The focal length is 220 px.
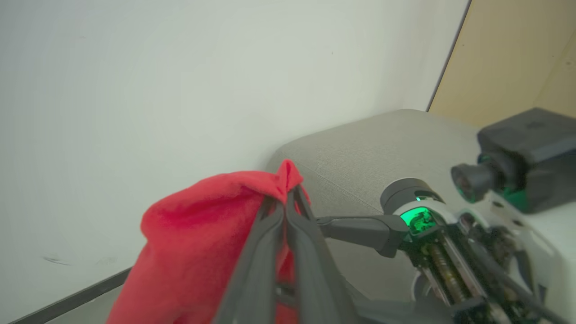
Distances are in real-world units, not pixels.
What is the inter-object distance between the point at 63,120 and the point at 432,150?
89.3cm

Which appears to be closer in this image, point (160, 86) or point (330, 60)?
point (160, 86)

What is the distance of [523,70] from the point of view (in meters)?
1.139

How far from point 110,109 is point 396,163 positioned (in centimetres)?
65.5

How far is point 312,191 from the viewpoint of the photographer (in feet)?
1.861

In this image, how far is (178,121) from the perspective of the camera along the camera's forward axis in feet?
1.658

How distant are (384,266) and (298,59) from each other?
582 mm

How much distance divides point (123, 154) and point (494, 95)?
5.907 ft

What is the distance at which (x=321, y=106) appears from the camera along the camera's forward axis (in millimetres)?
817

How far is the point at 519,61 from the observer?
1134mm

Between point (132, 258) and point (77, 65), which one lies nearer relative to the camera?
point (77, 65)

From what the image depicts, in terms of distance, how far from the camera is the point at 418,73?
1236 mm

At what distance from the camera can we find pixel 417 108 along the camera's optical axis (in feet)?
4.943

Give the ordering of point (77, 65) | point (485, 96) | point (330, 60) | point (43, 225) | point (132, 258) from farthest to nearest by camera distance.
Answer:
point (485, 96) → point (330, 60) → point (132, 258) → point (43, 225) → point (77, 65)

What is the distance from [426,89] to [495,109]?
0.397 meters

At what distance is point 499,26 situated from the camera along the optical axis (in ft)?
3.740

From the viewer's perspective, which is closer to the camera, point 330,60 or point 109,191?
point 109,191

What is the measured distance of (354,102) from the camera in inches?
37.51

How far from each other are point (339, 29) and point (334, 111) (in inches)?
11.54

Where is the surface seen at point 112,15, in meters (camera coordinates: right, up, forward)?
(-0.296, 0.235, 0.357)

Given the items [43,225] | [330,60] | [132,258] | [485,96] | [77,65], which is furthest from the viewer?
[485,96]

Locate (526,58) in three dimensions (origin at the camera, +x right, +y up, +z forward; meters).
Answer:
(1.295, 0.519, 1.112)

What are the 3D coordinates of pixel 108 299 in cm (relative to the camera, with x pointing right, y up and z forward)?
(-45.6, -37.1, 53.6)
